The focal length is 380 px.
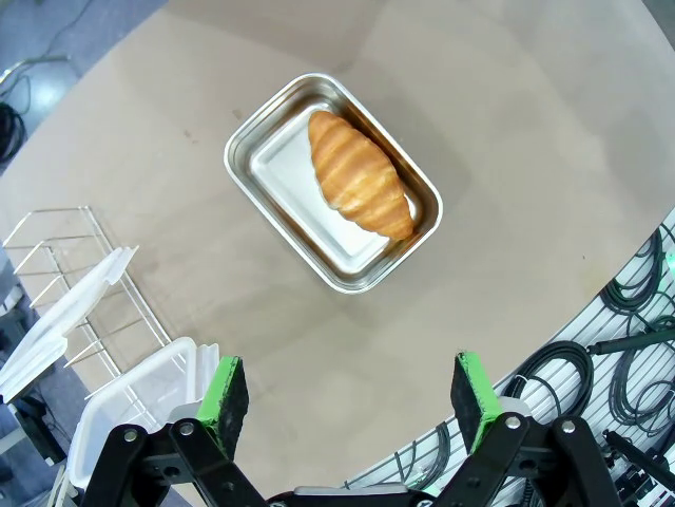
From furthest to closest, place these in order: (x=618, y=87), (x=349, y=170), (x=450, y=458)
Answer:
(x=450, y=458), (x=618, y=87), (x=349, y=170)

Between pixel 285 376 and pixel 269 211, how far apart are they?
18.1 cm

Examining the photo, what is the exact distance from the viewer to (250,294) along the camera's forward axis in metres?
0.391

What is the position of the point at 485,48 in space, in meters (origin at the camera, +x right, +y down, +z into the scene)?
(0.165, -0.230, 0.363)

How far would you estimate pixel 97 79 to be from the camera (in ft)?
1.213

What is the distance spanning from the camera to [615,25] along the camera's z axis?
35.4 cm

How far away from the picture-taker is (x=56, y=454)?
53.16 inches

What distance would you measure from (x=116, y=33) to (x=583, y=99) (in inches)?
64.12

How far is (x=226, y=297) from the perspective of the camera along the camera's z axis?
392mm

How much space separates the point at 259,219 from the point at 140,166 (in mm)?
153

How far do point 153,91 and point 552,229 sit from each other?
1.557 ft

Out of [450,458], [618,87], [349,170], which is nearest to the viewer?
[349,170]

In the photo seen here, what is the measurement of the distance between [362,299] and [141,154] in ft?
0.950

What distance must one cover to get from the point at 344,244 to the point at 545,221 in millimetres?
225

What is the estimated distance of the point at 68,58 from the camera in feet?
3.953

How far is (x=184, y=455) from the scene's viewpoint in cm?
8.3

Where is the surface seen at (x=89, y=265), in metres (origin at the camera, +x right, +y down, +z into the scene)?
(-0.297, 0.014, 0.390)

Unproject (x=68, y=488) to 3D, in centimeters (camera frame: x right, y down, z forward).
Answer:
(-132.7, 115.1, 127.4)

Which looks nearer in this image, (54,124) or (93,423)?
(93,423)

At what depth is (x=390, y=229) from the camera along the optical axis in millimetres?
358

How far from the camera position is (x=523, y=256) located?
0.385m

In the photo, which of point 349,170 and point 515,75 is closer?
point 349,170

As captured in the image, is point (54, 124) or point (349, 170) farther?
point (54, 124)
